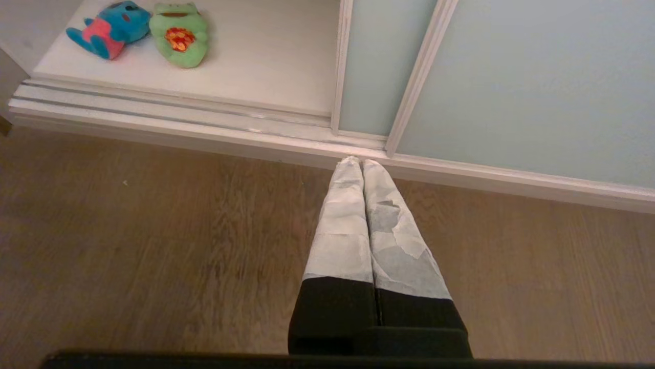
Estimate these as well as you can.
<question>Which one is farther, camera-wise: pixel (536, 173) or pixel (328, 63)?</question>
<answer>Pixel (328, 63)</answer>
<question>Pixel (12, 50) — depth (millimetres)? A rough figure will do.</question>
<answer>761 millimetres</answer>
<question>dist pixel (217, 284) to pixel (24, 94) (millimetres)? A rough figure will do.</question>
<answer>672 millimetres</answer>
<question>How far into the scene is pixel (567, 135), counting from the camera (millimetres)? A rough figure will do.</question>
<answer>625 millimetres</answer>
